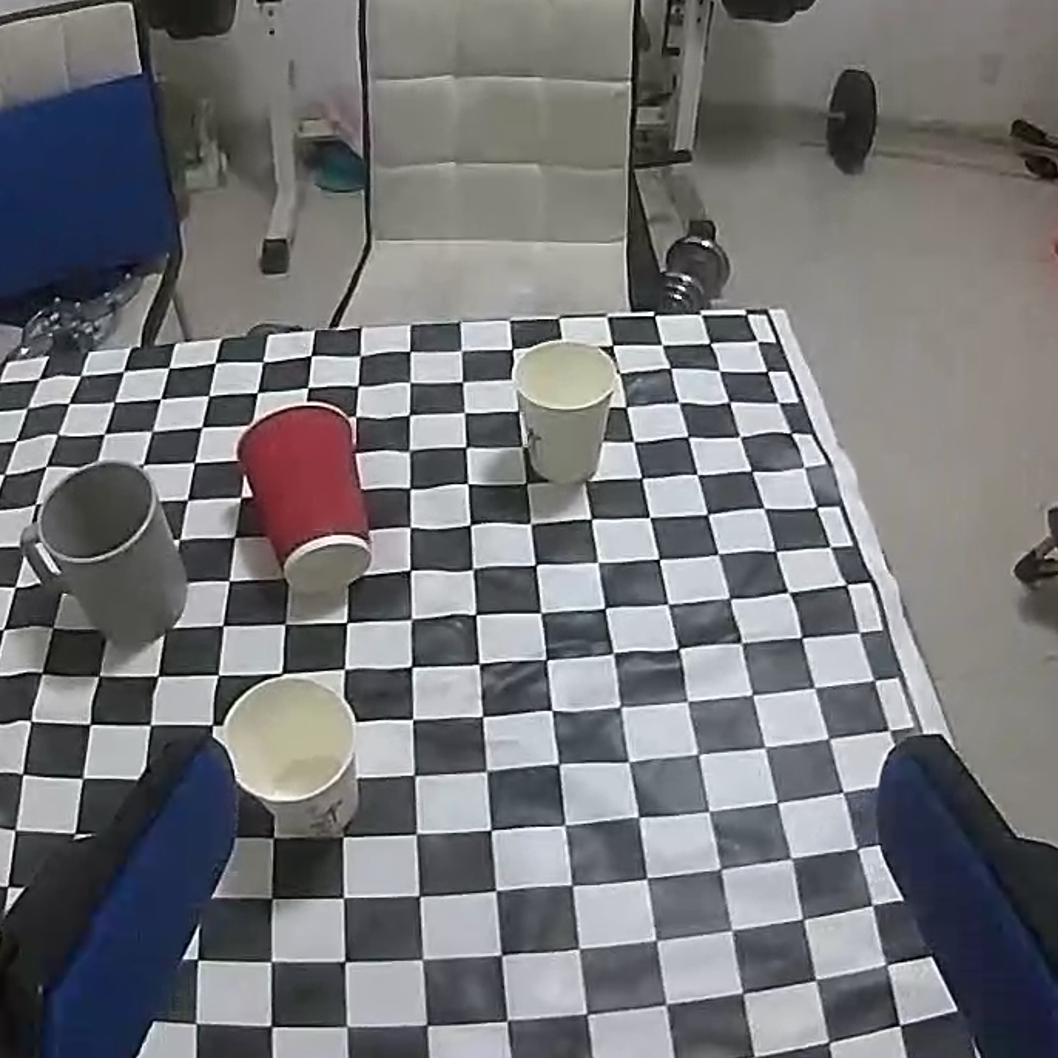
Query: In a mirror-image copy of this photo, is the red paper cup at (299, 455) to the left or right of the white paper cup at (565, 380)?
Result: Right
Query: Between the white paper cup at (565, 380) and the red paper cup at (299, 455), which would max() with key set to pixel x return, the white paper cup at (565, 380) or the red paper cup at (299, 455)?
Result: The white paper cup
